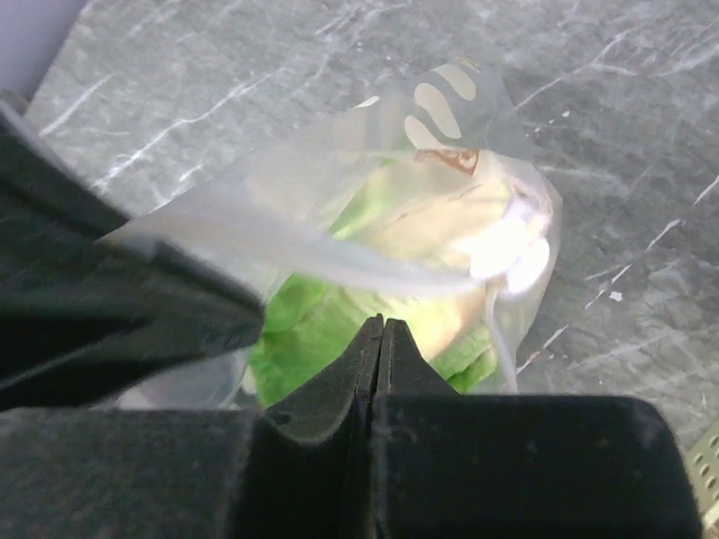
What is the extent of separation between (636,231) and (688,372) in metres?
0.098

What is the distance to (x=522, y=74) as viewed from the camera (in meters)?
0.327

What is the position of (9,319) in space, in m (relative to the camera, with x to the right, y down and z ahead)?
(-0.066, 0.009, 0.098)

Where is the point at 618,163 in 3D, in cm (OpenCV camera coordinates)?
(17.2, -7.1, 30.7)

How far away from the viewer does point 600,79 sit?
30.8 cm

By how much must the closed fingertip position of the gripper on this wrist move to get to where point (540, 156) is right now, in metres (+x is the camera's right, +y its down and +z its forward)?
(0.117, -0.096, 0.177)

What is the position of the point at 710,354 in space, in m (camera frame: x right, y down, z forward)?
(0.228, 0.055, 0.294)

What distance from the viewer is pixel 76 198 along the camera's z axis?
10.4 centimetres

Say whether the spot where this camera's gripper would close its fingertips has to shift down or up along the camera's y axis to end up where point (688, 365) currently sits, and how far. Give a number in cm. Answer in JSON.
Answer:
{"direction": "down", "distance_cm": 4.5}

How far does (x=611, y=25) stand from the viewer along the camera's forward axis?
30.3 centimetres

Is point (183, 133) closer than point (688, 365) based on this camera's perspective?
No

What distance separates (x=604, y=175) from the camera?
12.25 inches

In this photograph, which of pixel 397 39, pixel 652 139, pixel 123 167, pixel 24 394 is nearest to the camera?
pixel 24 394

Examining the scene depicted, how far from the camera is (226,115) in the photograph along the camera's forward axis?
1.387 feet

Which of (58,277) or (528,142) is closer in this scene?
(58,277)

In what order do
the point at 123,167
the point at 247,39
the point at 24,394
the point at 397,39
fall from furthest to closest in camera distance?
the point at 123,167
the point at 247,39
the point at 397,39
the point at 24,394

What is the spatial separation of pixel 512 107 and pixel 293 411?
310mm

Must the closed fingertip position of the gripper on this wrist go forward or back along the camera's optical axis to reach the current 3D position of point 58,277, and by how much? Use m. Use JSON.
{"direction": "back", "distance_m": 0.059}

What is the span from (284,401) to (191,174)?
0.393 metres

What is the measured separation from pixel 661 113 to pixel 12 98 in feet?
1.942

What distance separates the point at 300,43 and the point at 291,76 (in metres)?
0.027

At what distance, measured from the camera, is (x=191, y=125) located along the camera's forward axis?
1.435ft

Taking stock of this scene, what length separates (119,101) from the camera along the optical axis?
1.531 ft

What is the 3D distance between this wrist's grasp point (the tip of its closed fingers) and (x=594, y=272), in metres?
0.228

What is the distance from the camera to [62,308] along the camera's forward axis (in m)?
0.100

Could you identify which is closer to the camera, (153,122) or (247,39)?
(247,39)

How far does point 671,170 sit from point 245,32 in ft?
1.124
